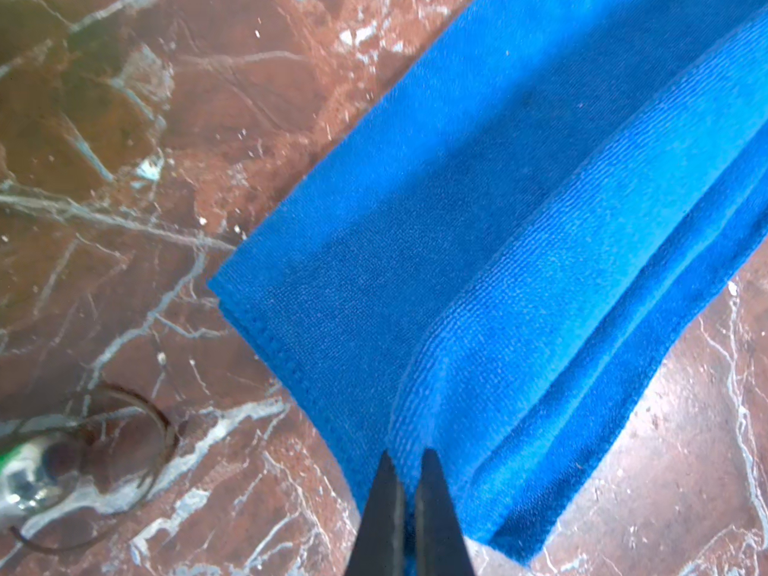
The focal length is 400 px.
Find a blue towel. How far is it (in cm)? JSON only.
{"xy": [525, 332], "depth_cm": 10.9}
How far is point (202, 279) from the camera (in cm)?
17.9
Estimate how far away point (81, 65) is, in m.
0.185
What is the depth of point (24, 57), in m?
0.184
